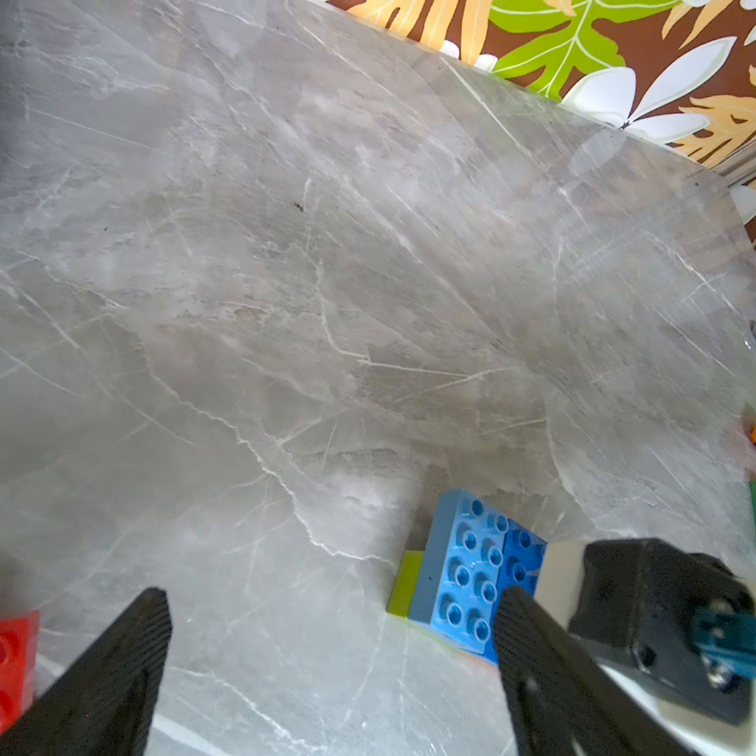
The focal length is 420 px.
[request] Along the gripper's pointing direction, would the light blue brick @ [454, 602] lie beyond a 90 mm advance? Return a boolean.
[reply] false
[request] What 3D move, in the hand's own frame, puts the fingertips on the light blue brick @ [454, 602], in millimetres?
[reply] 56 mm right, then 88 mm down, then 67 mm forward
